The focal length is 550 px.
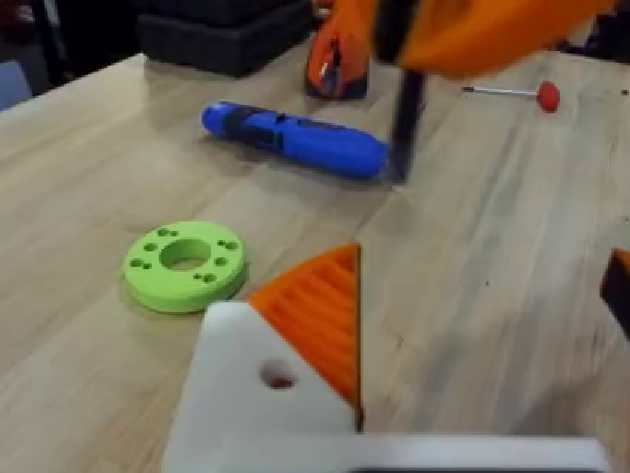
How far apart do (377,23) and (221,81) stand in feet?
2.223

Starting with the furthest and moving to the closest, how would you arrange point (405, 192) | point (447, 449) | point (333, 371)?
point (405, 192)
point (333, 371)
point (447, 449)

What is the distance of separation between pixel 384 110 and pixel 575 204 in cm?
26.4

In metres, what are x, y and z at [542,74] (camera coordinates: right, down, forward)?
(0.338, -0.241, 0.794)

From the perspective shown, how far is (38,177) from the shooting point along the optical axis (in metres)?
0.535

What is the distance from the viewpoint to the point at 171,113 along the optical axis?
653 mm

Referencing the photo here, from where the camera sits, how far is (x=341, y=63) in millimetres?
657

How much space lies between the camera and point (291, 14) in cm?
81.3

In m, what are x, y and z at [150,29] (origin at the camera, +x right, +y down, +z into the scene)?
(-0.219, -0.278, 0.753)

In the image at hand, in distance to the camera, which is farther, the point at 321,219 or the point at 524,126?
the point at 524,126

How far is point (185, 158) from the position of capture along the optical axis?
0.570 metres

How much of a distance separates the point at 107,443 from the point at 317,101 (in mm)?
489

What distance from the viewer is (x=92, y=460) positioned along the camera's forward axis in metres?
0.305

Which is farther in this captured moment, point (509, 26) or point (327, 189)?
point (327, 189)

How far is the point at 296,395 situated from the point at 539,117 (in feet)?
2.110

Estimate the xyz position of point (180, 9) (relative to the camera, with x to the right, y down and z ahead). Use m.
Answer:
(-0.173, -0.293, 0.724)

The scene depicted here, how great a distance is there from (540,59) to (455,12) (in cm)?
87.8

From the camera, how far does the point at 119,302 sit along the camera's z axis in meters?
0.403

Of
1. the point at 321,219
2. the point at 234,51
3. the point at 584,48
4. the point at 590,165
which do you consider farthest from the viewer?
the point at 584,48

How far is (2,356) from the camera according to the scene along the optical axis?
0.363 meters

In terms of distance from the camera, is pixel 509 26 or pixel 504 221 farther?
pixel 504 221

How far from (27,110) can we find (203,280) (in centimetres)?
39.6

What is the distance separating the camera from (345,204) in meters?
0.507
